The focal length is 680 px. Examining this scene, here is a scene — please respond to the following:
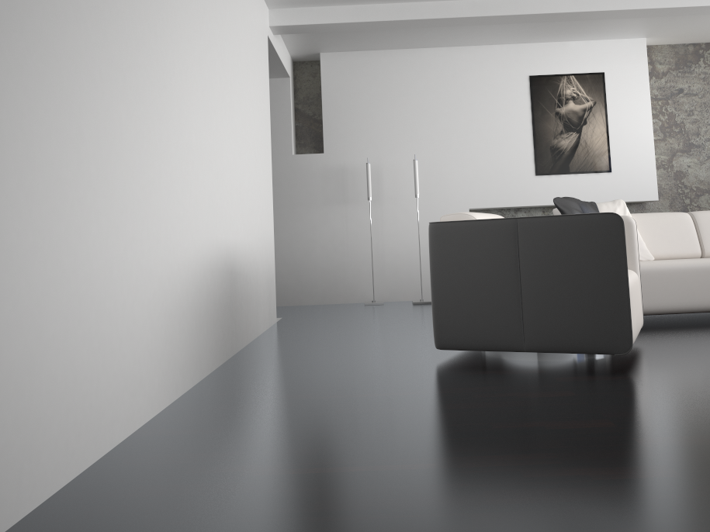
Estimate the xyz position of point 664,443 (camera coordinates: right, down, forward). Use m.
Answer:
(0.83, 0.47, 1.88)

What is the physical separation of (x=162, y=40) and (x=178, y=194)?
0.61 metres

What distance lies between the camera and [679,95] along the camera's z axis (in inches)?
269

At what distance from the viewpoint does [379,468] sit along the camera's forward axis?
180cm

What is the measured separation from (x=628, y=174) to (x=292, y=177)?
10.8 ft

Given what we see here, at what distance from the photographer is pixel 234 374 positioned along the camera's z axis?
10.5ft

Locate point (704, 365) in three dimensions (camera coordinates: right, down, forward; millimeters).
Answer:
(1463, 414, 2893)

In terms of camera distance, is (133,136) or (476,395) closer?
(133,136)

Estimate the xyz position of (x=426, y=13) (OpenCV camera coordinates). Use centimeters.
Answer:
(57, -203, 531)

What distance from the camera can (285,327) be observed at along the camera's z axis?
16.3 feet

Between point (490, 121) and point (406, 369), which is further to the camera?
point (490, 121)

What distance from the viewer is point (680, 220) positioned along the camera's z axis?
4.84m

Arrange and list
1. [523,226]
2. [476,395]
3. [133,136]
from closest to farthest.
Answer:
[133,136] < [476,395] < [523,226]

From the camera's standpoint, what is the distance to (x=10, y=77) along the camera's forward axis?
1505mm

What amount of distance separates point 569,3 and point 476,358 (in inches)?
134

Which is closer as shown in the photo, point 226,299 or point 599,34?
point 226,299

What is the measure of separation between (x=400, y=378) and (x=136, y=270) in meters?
1.21

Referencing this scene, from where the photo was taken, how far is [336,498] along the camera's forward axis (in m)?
1.61

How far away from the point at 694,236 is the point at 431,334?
83.0 inches

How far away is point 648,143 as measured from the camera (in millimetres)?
6586

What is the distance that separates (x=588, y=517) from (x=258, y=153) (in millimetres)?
3720

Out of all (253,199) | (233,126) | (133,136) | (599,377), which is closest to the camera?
(133,136)

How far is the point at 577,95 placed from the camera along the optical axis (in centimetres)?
659
